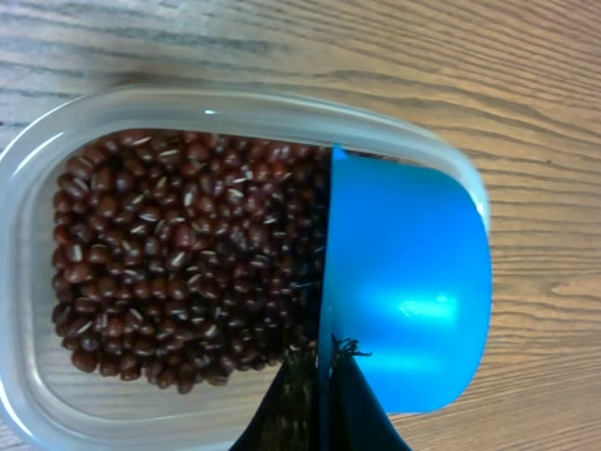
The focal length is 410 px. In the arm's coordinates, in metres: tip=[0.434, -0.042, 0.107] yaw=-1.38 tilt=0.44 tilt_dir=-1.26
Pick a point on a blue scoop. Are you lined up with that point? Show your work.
Blue scoop: pixel (407, 281)
Going straight down, the gripper lands at: (265, 272)
Error right in the image ≈ 0.025 m
Error up in the image ≈ 0.015 m, after correcting for the viewing angle (in raw pixels, the point is below the landing spot)
Image right, in the arm's axes = (cos(yaw), sin(yaw)) = (cos(-1.38), sin(-1.38)) = (0.190, -0.982)
Image up, in the arm's axes = (-sin(yaw), cos(yaw)) = (0.982, 0.190)
Move = error right · image right + error up · image up = 0.025 · (0.190, -0.982) + 0.015 · (0.982, 0.190) = (0.019, -0.022) m
Target = tip + move = (0.434, -0.042) + (0.019, -0.022) = (0.453, -0.064) m
Length of the move = √(0.019² + (-0.022)²) = 0.029 m
Lined up (within 0.02 m)? 0.029 ≥ 0.02, so no
